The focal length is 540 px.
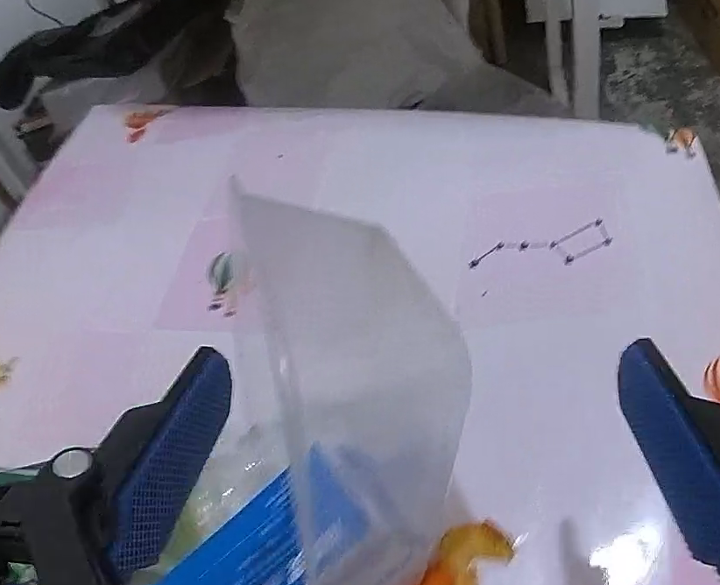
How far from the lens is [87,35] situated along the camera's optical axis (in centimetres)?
89.4

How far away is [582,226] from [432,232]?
3.50 inches

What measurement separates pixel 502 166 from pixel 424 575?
251 millimetres

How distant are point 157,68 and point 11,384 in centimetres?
68.2

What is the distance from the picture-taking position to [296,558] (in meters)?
0.157

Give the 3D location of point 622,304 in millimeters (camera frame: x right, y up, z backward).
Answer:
(133, -9, -253)

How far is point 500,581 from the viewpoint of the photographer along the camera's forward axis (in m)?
0.194

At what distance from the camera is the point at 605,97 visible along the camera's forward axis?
3.447ft

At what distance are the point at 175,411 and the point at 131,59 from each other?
89.6cm

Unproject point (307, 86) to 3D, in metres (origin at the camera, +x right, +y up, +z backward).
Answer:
(-0.111, 0.409, -1.024)

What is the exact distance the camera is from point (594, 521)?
0.646 feet

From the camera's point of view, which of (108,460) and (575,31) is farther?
(575,31)

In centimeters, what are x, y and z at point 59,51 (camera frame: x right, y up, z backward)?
(-60.4, 43.6, -85.6)

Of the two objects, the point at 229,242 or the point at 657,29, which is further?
the point at 657,29

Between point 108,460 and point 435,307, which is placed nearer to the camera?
point 108,460

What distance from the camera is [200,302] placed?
1.097 feet

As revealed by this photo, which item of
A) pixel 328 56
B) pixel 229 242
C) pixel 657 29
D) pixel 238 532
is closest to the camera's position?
pixel 238 532

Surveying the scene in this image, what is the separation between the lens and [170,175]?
43.3 centimetres

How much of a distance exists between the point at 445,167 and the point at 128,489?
312 millimetres

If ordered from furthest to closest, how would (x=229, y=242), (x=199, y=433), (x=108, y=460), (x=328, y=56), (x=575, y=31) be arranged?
(x=328, y=56), (x=575, y=31), (x=229, y=242), (x=199, y=433), (x=108, y=460)

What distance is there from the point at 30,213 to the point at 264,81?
0.634 metres

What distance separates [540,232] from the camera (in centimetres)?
29.6

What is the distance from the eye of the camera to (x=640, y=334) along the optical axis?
24.0 cm
